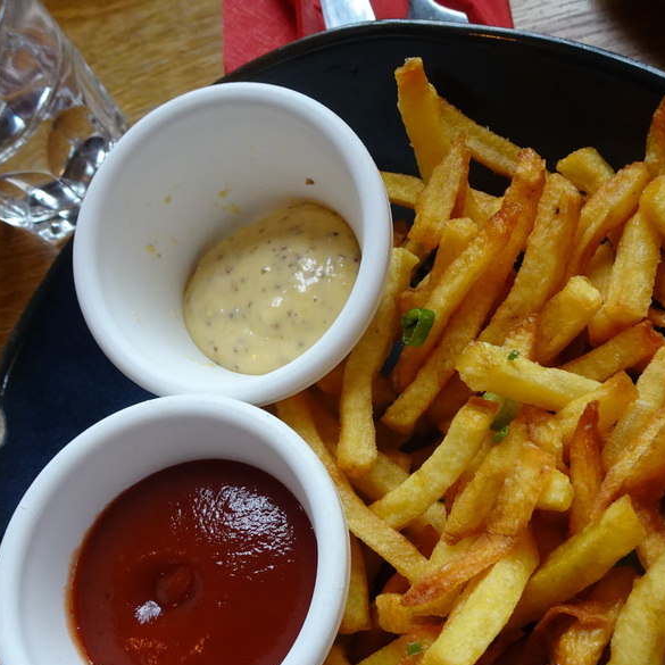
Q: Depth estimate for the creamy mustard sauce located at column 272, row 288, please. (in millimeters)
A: 275 mm
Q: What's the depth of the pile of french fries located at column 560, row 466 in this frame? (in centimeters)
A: 24.1 cm
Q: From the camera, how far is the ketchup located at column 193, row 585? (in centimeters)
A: 25.1 cm
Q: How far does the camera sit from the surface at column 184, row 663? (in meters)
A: 0.248 m
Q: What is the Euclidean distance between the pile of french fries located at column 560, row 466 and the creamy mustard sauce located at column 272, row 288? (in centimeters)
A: 7.8 cm
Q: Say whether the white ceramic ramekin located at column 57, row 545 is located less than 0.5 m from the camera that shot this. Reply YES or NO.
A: YES
